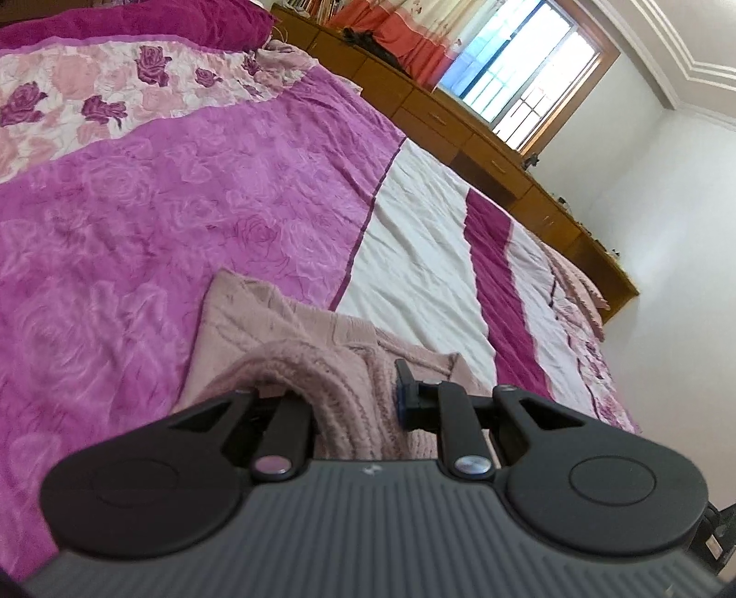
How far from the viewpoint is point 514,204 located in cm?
249.8

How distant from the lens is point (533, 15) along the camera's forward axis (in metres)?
2.08

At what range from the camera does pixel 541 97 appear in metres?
2.54

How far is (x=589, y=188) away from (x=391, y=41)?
7.403ft

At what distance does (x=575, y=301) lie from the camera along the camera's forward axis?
114.2 centimetres

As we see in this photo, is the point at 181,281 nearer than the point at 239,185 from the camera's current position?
Yes

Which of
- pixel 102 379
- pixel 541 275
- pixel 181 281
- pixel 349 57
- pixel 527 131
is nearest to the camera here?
pixel 102 379

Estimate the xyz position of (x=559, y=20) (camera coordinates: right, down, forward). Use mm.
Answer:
(1704, -2397, 2061)

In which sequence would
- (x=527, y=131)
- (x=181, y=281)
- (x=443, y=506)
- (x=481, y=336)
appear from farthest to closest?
(x=527, y=131) > (x=481, y=336) > (x=181, y=281) > (x=443, y=506)

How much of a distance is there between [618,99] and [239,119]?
3.39m

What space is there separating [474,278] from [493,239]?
40.1 cm

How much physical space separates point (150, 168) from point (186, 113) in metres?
0.23

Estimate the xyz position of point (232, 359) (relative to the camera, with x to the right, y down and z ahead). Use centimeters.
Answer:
(-11.7, 6.4, 26.4)

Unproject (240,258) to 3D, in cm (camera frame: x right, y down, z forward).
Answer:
(-15.3, -2.8, 37.7)

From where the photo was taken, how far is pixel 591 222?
9.042ft

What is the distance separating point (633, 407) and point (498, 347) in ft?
5.92

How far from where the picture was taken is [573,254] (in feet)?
7.65

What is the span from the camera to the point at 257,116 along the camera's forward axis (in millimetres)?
714

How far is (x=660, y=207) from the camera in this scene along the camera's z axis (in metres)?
2.05

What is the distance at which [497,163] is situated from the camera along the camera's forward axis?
2362 mm

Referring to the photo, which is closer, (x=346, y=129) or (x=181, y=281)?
(x=181, y=281)

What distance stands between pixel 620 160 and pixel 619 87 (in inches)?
29.38

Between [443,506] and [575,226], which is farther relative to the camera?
[575,226]
